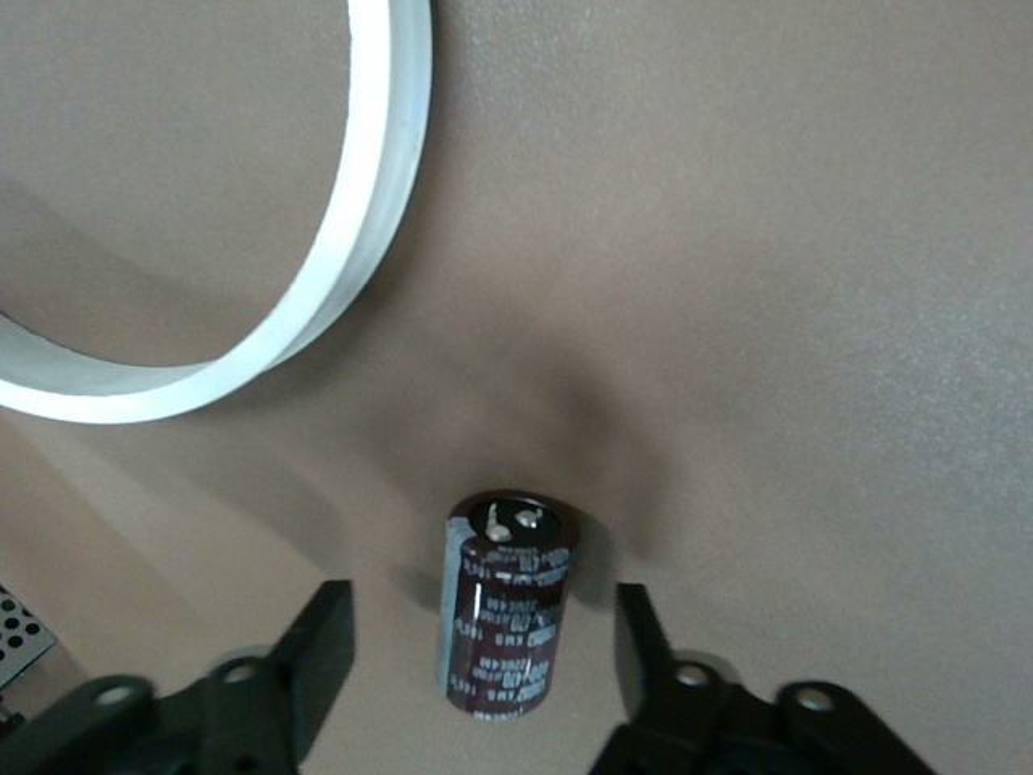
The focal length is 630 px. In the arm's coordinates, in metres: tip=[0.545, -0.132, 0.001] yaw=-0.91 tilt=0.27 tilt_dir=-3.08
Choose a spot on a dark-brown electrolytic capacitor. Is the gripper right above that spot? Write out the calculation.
Dark-brown electrolytic capacitor: at (509, 601)
Where the gripper would land: (482, 630)
Offset right in the image ≈ 0.012 m
Offset up in the image ≈ 0.026 m
Image right, in the arm's axes = (cos(yaw), sin(yaw)) = (cos(-0.91), sin(-0.91)) = (0.614, -0.790)
Image up, in the arm's axes = (-sin(yaw), cos(yaw)) = (0.790, 0.614)
Move = offset right × image right + offset up × image up = 0.012 × (0.614, -0.790) + 0.026 × (0.790, 0.614) = (0.028, 0.006) m
Goal = tip + move = (0.545, -0.132) + (0.028, 0.006) = (0.573, -0.126) m
Distance to move = √(0.028² + 0.006²) = 0.029 m
Lined up (within 0.02 m)? 0.029 ≥ 0.02, so no
